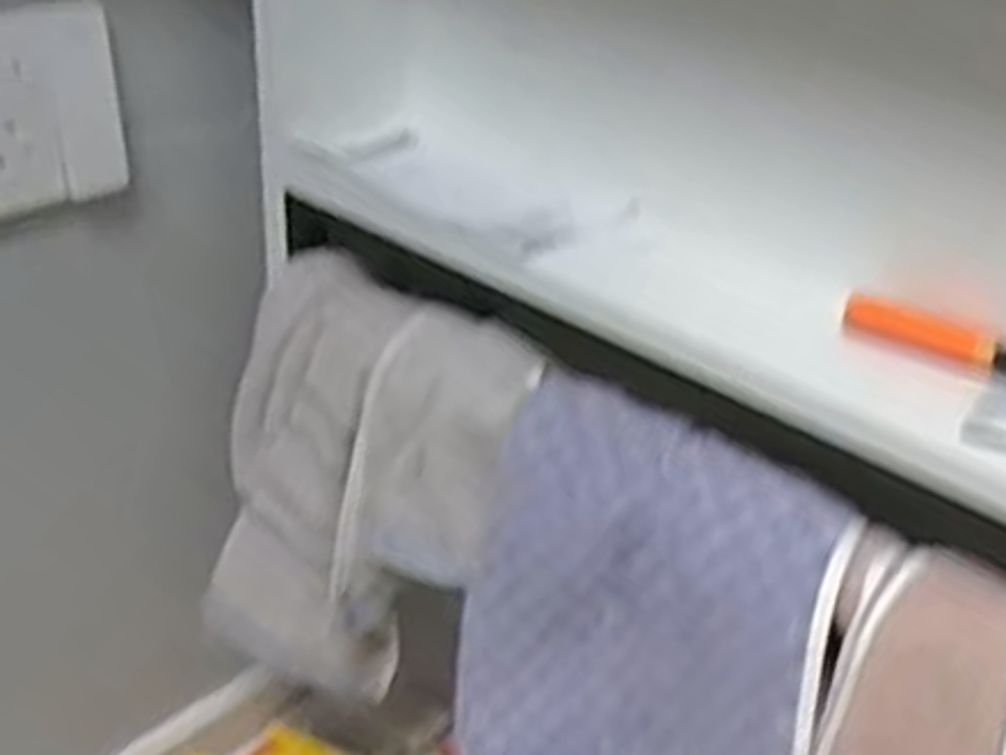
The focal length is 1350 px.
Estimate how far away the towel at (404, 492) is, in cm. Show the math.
Edge pixels: (424, 300), (293, 681)
True size ≈ 20.6 cm
Size in the image = √((424 - 293)² + (681 - 300)²) = 403 px
Distance from the camera = focal length × true size / size in the image = 1350 × 20.6 / 403 = 69.0 cm
